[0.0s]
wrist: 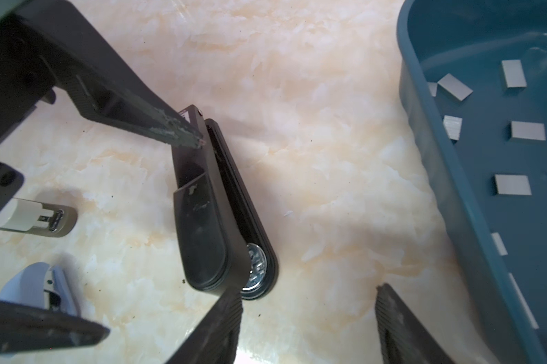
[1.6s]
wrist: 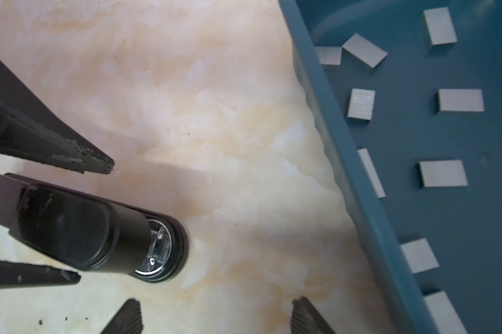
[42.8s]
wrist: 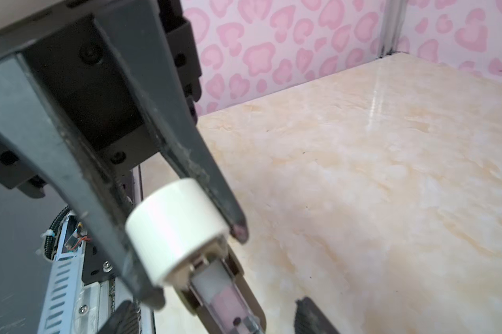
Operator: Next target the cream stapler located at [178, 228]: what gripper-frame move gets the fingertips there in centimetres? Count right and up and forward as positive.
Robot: [-0.7, 4.9, -1.6]
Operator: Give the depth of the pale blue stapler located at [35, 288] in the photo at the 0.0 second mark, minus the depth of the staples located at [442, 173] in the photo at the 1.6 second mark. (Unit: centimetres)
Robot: 4.1
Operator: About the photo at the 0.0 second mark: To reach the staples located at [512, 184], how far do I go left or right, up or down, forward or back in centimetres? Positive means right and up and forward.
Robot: [13.5, 1.0, 6.6]
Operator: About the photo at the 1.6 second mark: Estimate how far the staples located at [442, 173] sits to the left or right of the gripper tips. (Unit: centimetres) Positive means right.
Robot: 11.5
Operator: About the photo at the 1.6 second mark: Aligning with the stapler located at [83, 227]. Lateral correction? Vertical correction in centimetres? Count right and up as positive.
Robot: [-5.2, 1.6]
